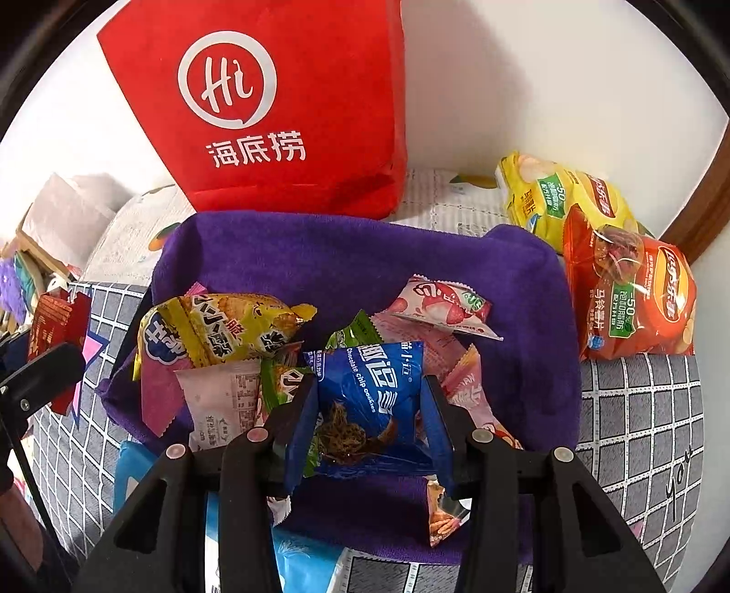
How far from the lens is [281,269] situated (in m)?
0.22

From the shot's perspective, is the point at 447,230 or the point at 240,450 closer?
the point at 240,450

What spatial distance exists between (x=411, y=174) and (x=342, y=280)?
0.543 ft

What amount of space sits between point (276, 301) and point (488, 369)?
14.6 cm

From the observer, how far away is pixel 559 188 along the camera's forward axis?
0.19 metres

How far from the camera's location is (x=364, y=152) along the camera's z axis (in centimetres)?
17.9

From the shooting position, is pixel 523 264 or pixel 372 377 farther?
pixel 523 264

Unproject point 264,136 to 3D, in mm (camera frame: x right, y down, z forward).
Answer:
(-78, -129, 168)

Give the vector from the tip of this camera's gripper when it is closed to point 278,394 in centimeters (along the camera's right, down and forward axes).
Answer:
(-5.1, 0.9, 1.2)

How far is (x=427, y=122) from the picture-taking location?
248 millimetres

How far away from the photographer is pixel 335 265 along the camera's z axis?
0.718ft

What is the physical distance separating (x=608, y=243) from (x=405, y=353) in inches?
7.00

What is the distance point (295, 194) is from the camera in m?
0.22

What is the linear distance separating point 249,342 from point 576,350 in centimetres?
20.1

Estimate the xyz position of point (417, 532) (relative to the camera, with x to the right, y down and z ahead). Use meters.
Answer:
(0.026, 0.123, 0.119)

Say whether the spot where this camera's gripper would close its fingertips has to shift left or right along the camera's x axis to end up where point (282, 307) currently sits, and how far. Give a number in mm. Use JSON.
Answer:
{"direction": "left", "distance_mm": 52}

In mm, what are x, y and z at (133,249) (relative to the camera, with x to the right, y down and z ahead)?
(-326, -85, 278)

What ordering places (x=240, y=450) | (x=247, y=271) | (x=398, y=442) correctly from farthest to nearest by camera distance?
(x=247, y=271) > (x=398, y=442) > (x=240, y=450)

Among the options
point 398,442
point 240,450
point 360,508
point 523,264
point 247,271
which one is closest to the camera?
point 240,450

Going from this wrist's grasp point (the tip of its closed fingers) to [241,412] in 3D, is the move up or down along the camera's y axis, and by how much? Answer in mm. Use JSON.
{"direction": "down", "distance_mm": 23}

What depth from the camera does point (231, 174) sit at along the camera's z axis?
0.21 meters

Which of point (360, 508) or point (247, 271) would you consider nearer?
point (360, 508)

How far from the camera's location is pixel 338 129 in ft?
0.53

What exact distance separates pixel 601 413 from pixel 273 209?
0.33 metres

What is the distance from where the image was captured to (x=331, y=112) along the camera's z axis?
14.9 centimetres

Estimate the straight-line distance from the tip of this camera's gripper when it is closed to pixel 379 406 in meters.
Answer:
0.03

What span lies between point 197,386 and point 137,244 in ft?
0.99
